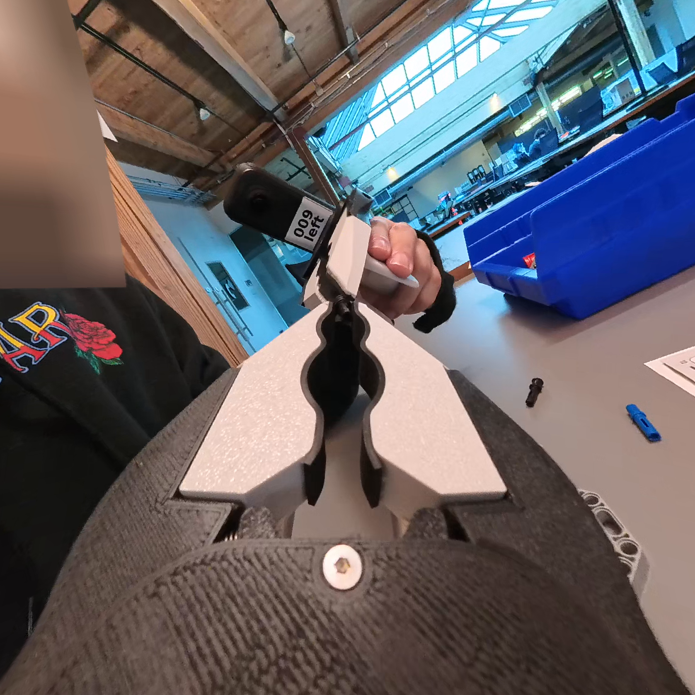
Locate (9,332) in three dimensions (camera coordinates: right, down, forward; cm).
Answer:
(-23.1, -1.1, 22.4)

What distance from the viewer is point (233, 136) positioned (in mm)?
4734

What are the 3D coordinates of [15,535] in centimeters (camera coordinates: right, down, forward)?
(-16.9, 9.5, 17.1)

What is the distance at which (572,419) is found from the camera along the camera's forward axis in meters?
0.197

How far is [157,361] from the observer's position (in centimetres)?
31.1

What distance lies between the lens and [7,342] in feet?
0.719

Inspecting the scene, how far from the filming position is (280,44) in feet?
12.199

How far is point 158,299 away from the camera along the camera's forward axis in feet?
1.195

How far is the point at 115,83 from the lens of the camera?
119.17 inches

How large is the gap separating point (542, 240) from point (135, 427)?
1.099 feet

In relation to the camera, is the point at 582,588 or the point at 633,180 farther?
the point at 633,180

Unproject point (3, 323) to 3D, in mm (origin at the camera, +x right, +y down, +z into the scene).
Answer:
(-236, -18, 225)

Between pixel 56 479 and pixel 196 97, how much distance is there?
487.2cm

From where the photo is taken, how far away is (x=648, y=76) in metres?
3.475

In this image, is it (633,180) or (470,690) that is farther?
(633,180)

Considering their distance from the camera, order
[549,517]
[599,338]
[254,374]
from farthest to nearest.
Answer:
[599,338], [254,374], [549,517]

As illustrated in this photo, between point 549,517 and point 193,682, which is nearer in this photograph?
point 193,682

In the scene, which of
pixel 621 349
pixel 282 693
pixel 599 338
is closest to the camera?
pixel 282 693

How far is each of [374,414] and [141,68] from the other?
14.616ft

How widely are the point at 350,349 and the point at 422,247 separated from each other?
0.407 ft

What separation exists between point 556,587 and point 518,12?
7139mm

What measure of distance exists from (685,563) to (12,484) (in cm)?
30.3

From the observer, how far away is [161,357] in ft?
1.036
